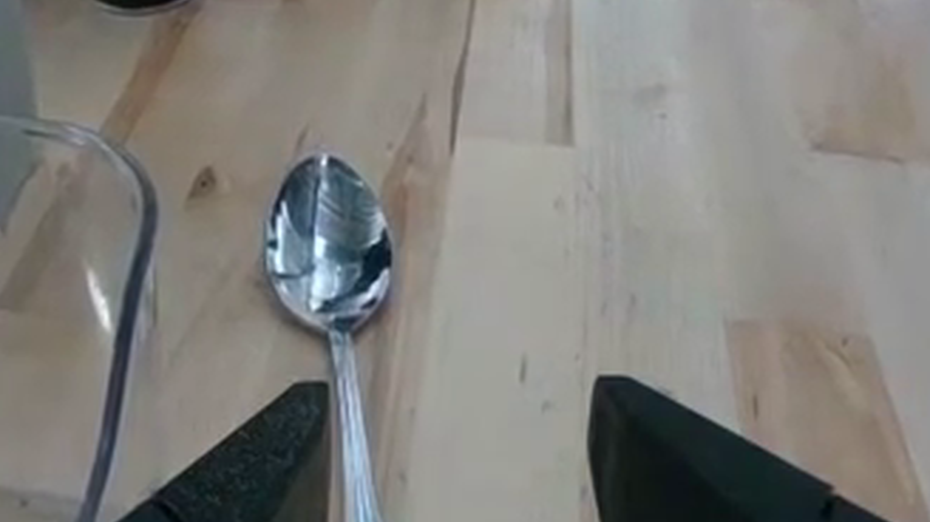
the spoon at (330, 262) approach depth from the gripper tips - 16 centimeters.
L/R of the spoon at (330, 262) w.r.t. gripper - Left.
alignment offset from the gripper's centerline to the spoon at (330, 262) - Left by 3 centimeters, down by 4 centimeters.
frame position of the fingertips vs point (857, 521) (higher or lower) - Higher.
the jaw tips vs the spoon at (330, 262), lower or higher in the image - Lower.
